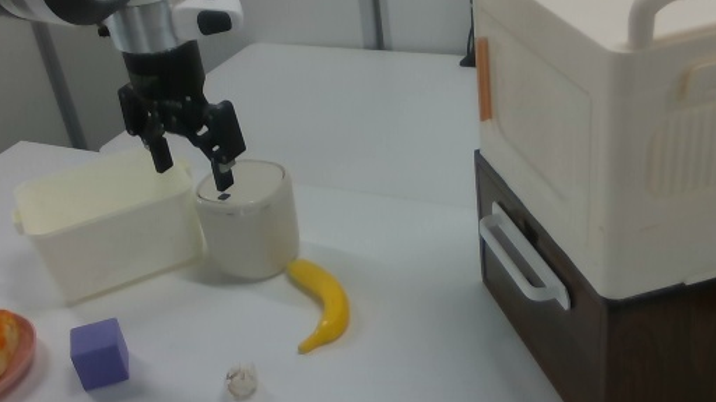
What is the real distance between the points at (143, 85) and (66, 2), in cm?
15.6
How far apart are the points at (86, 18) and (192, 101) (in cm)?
16.2
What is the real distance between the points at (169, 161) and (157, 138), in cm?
3.4
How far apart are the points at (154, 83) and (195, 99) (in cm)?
4.5
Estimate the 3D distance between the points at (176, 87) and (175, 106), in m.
0.037
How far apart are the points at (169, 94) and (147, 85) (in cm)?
2.3
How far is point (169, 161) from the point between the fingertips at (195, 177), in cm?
4.5
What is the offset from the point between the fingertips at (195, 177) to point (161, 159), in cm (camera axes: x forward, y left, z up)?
1.1, 4.0, 2.1
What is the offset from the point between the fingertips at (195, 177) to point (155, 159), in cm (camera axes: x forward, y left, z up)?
0.3, 4.5, 2.1
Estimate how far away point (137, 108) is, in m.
0.930
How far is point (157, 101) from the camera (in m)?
0.852
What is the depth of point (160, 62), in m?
0.826
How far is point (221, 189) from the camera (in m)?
0.915
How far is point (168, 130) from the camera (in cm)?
90.8
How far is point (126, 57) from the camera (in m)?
0.840
